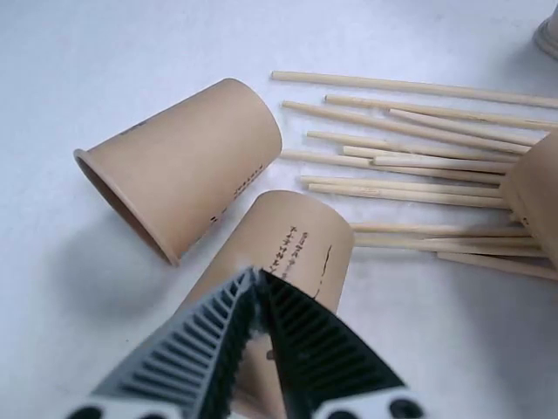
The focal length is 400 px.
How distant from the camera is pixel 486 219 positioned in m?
0.198

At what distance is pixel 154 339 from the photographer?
0.318 feet

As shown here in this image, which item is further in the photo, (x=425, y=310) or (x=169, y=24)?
(x=169, y=24)

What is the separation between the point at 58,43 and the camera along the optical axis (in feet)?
0.905

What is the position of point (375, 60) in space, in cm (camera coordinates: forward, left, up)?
(23.9, -6.3, 8.6)

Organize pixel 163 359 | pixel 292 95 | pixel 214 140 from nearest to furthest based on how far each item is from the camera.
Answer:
pixel 163 359 → pixel 214 140 → pixel 292 95

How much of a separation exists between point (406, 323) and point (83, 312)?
0.520 ft

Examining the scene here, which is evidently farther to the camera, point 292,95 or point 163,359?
point 292,95

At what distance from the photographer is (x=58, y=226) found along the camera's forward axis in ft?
0.728

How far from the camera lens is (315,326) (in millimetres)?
103

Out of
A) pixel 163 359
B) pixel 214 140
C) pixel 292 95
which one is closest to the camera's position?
pixel 163 359

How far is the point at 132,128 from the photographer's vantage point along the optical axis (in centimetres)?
17.7

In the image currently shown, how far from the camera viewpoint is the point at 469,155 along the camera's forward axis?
21.2 cm

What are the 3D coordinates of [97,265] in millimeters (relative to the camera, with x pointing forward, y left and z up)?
(210, 91, -32)

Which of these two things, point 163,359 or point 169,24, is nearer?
point 163,359

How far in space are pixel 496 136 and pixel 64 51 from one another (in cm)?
27.7

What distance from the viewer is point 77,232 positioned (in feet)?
0.718

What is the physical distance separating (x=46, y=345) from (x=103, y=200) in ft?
0.259

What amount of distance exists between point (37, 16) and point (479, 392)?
360 mm

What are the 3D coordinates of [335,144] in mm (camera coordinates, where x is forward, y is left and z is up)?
(222, -37, 34)

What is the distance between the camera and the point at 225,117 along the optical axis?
182 millimetres
